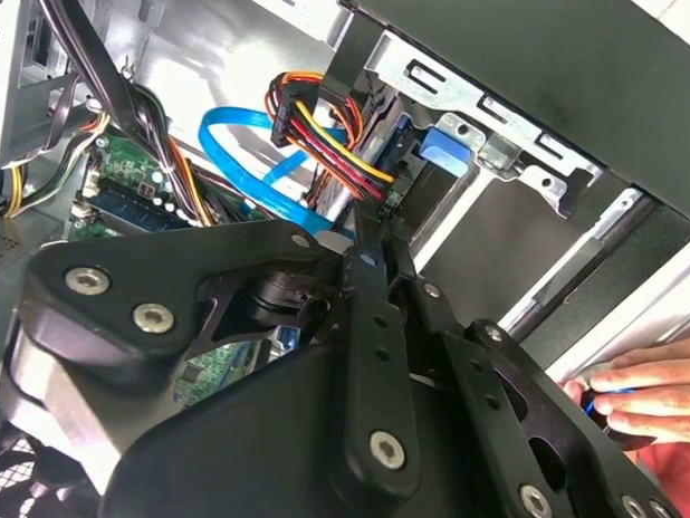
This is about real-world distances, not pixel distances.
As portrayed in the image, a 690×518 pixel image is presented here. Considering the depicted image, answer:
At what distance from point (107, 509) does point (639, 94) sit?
0.153 meters

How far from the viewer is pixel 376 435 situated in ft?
0.220

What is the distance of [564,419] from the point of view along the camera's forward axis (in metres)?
0.101

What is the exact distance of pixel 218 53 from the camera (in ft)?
0.935

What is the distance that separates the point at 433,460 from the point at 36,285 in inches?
2.80

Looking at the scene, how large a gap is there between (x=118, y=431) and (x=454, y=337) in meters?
0.073

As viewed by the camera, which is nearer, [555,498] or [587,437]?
[555,498]

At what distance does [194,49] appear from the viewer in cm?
28.4

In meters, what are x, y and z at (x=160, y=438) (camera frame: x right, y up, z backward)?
(-0.025, -0.025, -0.060)

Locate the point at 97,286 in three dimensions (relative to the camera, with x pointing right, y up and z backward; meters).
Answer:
(-0.041, -0.005, -0.073)

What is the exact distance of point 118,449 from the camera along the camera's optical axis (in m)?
0.064

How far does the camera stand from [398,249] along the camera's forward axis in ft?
0.481

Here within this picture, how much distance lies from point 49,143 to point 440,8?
219mm

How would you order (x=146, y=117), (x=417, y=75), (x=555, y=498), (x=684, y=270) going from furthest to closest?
(x=684, y=270) > (x=146, y=117) > (x=417, y=75) > (x=555, y=498)

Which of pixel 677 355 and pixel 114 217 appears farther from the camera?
pixel 677 355

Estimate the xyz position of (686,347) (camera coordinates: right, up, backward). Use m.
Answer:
(0.286, -0.074, -0.368)

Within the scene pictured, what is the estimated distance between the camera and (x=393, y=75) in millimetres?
129

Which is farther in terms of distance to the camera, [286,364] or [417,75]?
[417,75]

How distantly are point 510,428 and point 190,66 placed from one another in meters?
0.293

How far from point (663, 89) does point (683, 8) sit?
211 mm

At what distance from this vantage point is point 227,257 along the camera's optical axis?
96mm

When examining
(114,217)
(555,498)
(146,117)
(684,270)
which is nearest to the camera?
(555,498)

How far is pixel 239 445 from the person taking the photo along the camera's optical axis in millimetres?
64
